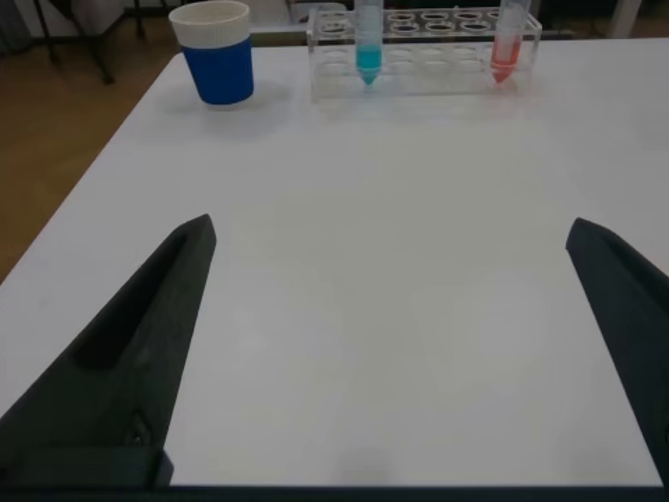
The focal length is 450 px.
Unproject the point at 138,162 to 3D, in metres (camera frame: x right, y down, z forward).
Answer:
(-0.180, -0.082, 0.422)

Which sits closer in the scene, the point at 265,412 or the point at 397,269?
the point at 265,412

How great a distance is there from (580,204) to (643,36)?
9.811 feet

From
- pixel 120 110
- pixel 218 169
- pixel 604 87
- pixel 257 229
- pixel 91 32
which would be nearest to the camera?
pixel 257 229

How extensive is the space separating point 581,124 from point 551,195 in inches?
5.24

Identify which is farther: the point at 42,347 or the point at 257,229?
the point at 257,229

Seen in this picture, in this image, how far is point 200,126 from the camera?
1.526 ft

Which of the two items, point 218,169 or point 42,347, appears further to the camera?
point 218,169

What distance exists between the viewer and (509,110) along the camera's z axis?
0.464m

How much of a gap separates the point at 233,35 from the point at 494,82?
0.940 ft

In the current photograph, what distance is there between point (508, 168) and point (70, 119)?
221.7 centimetres

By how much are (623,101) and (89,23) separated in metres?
3.209

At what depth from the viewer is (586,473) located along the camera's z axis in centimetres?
20.8

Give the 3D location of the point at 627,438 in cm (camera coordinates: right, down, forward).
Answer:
(14.8, 9.5, 21.9)

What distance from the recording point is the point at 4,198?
1651mm

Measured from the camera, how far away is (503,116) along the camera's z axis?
455mm

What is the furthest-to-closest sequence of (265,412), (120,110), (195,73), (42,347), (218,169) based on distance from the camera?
1. (120,110)
2. (195,73)
3. (218,169)
4. (42,347)
5. (265,412)

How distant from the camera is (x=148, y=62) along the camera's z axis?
2.535 m

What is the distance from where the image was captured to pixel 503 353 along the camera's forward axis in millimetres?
258

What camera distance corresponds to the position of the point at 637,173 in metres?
0.373

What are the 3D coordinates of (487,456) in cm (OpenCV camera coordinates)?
(7.5, 10.1, 21.7)

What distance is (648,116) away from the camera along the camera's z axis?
0.443 metres

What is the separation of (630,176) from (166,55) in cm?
274.3
